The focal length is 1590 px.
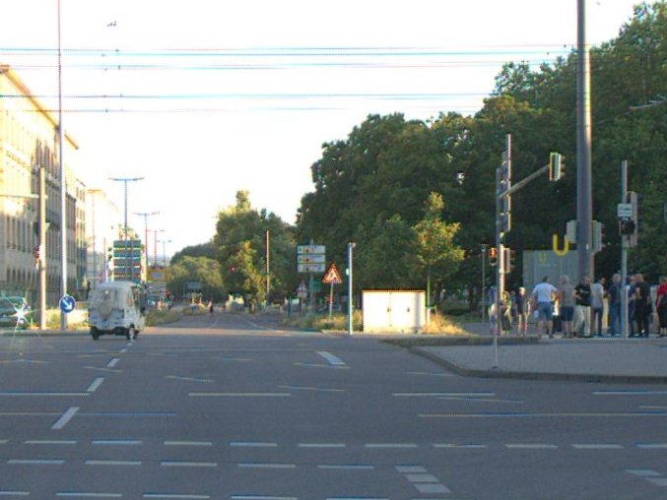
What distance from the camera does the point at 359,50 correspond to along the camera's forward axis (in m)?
36.5

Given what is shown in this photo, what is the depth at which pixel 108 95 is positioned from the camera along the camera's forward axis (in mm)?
35728

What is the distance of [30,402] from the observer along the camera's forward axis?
21.1 metres

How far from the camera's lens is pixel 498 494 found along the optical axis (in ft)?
41.2

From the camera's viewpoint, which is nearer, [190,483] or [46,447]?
[190,483]

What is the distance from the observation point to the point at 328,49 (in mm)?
36289

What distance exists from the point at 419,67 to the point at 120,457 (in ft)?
84.6

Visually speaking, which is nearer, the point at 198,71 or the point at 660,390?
the point at 660,390

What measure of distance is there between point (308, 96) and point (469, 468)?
2261 centimetres

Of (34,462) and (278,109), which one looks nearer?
(34,462)

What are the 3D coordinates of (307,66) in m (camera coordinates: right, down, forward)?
(-0.64, -4.33, 39.65)

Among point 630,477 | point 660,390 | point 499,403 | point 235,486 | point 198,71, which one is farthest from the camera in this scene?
point 198,71

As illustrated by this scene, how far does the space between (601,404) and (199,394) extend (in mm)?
5708

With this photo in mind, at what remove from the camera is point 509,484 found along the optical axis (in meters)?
13.2

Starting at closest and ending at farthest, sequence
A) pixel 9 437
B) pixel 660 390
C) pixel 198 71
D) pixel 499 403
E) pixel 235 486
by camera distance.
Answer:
pixel 235 486 → pixel 9 437 → pixel 499 403 → pixel 660 390 → pixel 198 71

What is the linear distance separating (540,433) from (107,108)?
909 inches

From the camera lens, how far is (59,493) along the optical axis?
12.1 m

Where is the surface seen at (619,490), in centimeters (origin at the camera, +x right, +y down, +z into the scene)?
(229, 185, 1290)

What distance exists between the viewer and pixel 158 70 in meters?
38.6

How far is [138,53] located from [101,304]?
14.5 meters

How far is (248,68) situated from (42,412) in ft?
67.4

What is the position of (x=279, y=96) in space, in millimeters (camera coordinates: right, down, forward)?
(-1241, -3327, 36472)

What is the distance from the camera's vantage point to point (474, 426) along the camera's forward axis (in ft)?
59.0
